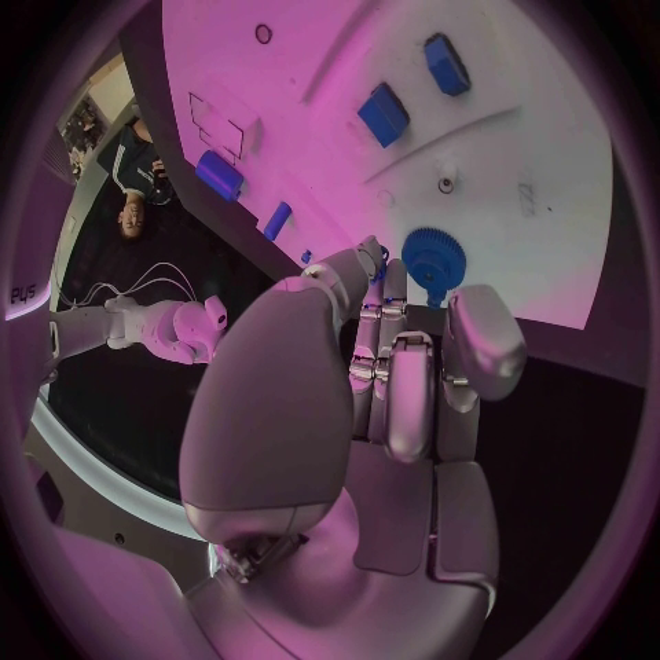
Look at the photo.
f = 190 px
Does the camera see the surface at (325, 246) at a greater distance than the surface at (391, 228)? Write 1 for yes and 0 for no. 1
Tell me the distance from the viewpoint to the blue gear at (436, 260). 0.135 m
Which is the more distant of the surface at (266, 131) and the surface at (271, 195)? the surface at (271, 195)
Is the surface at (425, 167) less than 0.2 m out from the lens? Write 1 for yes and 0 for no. 1
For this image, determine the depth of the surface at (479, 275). 0.136 m
